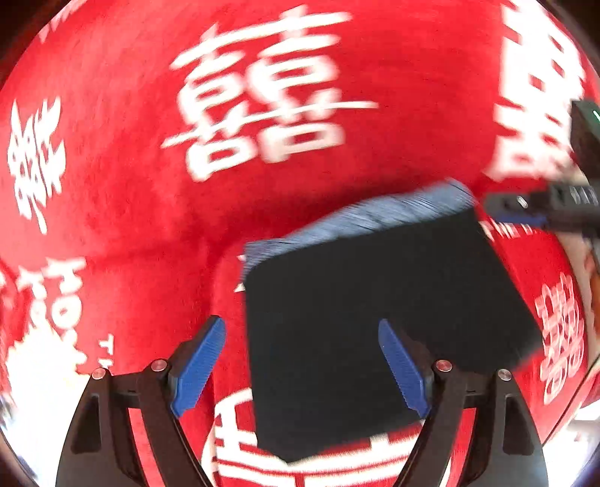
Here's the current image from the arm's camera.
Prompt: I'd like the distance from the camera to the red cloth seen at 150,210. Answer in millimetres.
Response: 219

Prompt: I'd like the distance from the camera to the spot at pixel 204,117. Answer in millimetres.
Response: 163

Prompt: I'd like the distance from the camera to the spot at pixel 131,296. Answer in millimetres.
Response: 268

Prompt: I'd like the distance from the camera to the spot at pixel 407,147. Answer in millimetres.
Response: 188

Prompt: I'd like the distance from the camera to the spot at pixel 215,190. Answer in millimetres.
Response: 212

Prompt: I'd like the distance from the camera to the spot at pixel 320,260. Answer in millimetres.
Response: 206

